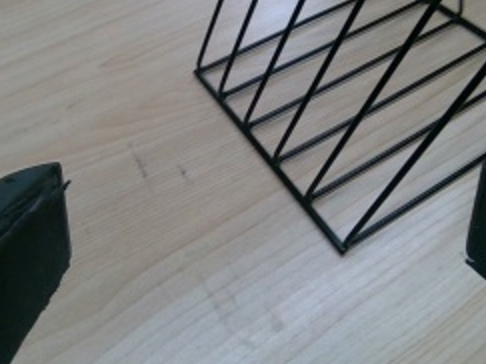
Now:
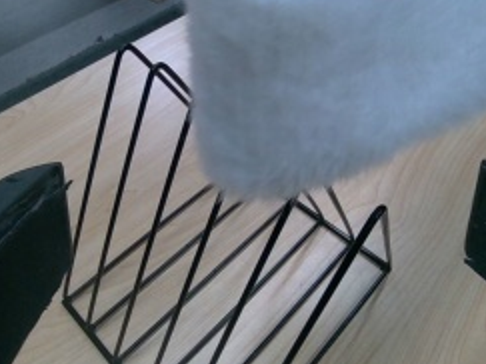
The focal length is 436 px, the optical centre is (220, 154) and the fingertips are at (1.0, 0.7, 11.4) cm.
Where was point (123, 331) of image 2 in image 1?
[253, 104]
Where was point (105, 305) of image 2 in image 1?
[236, 80]
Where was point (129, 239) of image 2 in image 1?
[264, 31]
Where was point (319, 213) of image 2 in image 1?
out of view
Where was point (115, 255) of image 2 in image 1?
[249, 42]
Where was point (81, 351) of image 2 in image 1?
[210, 114]
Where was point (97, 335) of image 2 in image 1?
[227, 103]
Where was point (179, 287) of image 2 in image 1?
[309, 81]
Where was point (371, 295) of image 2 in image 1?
out of view
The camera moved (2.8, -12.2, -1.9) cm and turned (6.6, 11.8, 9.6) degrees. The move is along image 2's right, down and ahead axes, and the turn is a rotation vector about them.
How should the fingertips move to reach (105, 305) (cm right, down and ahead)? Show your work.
Same point in image 1: (236, 80)
Lens distortion: small
Without the rotation = (236, 80) rotated by (-6.6, -11.8, -9.6) degrees = (138, 136)
Disparity in y = 136 − 305 = -169 px
Pixels from centre = 136 − 154 = -18 px
Depth = (focal length × move down − pixels from centre × move ahead) ÷ disparity = (436 × (-12.2) − (-18) × (-1.9)) ÷ (-169) = (-5319.2 − 34.2) ÷ (-169) = -5353.4 ÷ (-169) = 31.7 cm
Right of the camera = (x − centre x) × depth ÷ focal length = (105 − 220) × 31.7 ÷ 436 = -8.4 cm
Down from the camera = (y − centre y) × depth ÷ focal length = (305 − 154) × 31.7 ÷ 436 = 11.0 cm
Offset = (right, down, depth) − fingertips = (-8.4, 11.0, 31.7) − (1.0, 0.7, 11.4) = (-9.4, 10.3, 20.3) cm
Would closing now pinch that exact spot? no
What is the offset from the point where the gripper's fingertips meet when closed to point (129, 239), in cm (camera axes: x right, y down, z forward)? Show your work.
Same point in image 1: (264, 31)
Lens distortion: small
Without the rotation = (264, 31) rotated by (-6.6, -11.8, -9.6) degrees = (158, 85)
Disparity in y = 85 − 239 = -154 px
Pixels from centre = 85 − 154 = -69 px
Depth = (focal length × move down − pixels from centre × move ahead) ÷ disparity = (436 × (-12.2) − (-69) × (-1.9)) ÷ (-154) = (-5319.2 − 131.1) ÷ (-154) = -5450.3 ÷ (-154) = 35.4 cm
Right of the camera = (x − centre x) × depth ÷ focal length = (129 − 220) × 35.4 ÷ 436 = -7.4 cm
Down from the camera = (y − centre y) × depth ÷ focal length = (239 − 154) × 35.4 ÷ 436 = 6.9 cm
Offset = (right, down, depth) − fingertips = (-7.4, 6.9, 35.4) − (1.0, 0.7, 11.4) = (-8.4, 6.2, 24.0) cm
Would closing now pinch that exact spot? no
